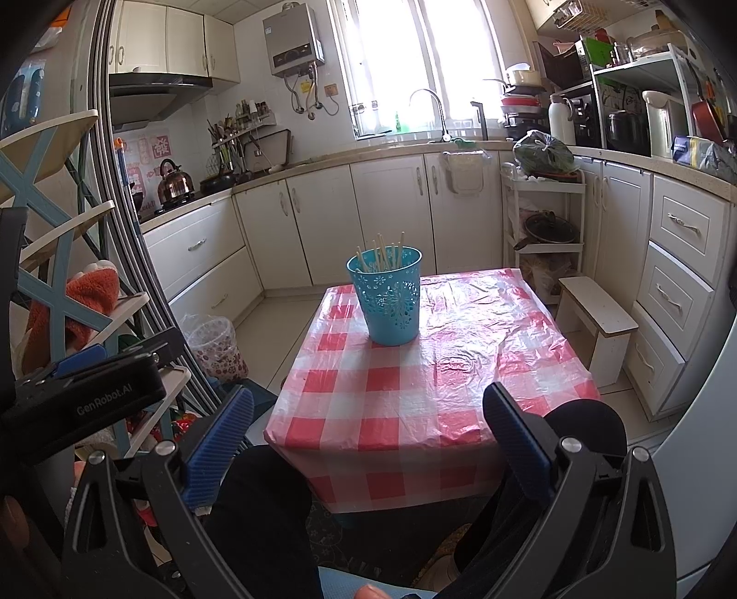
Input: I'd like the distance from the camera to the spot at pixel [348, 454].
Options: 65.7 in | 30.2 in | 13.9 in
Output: 13.9 in
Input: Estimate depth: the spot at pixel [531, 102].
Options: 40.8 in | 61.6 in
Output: 40.8 in
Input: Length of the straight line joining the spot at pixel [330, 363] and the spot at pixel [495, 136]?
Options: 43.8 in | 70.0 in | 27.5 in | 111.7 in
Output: 70.0 in
